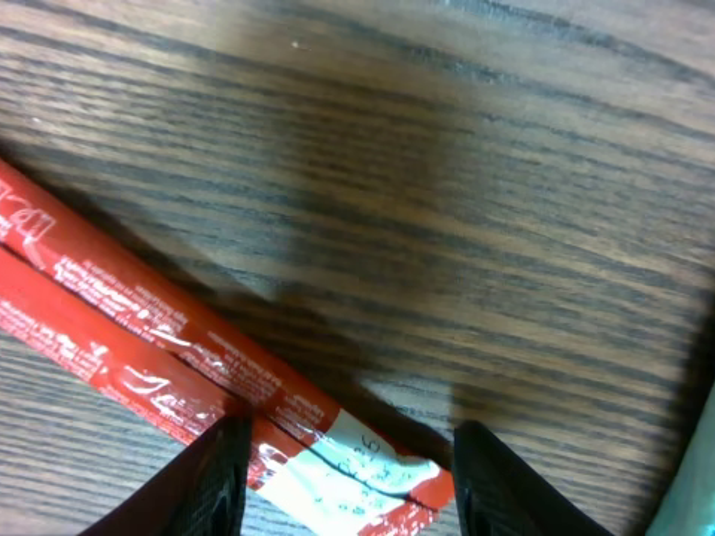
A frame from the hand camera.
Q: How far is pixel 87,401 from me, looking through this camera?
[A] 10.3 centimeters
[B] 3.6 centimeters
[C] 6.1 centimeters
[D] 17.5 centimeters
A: [A] 10.3 centimeters
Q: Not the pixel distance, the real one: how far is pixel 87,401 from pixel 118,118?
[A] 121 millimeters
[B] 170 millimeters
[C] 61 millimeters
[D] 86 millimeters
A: [C] 61 millimeters
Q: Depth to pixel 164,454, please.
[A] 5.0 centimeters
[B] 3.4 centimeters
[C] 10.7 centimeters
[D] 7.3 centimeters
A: [C] 10.7 centimeters
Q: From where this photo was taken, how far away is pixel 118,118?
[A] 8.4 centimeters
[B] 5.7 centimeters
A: [A] 8.4 centimeters
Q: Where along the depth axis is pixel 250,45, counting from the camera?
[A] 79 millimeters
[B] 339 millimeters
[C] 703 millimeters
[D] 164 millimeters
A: [A] 79 millimeters
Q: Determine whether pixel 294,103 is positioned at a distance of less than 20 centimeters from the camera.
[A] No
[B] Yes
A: [B] Yes
